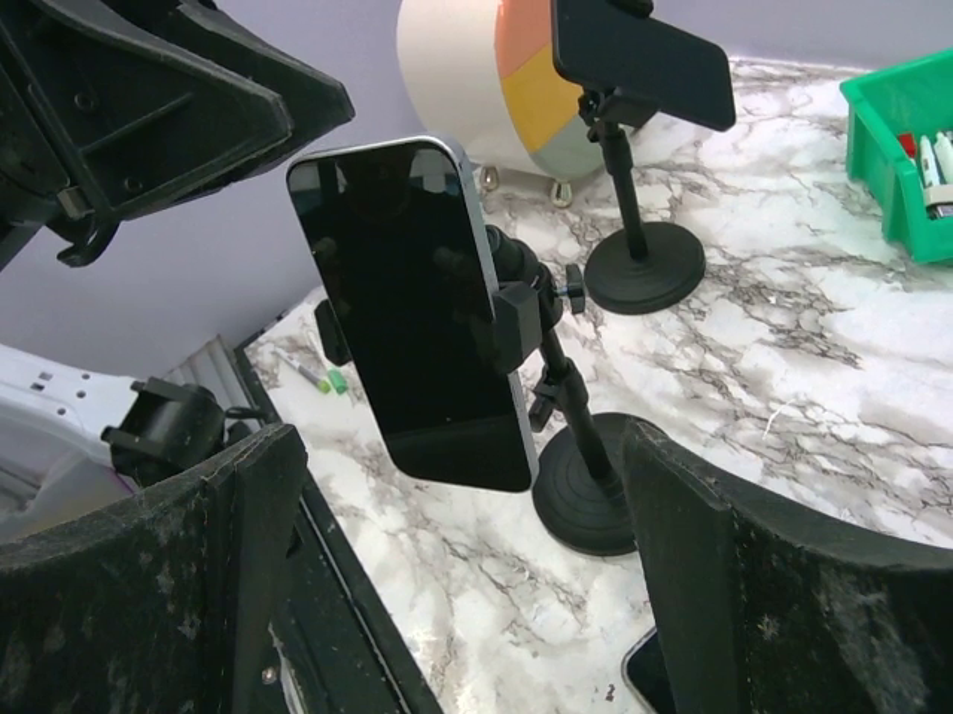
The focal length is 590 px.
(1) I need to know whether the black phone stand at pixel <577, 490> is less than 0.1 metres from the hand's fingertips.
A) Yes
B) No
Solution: B) No
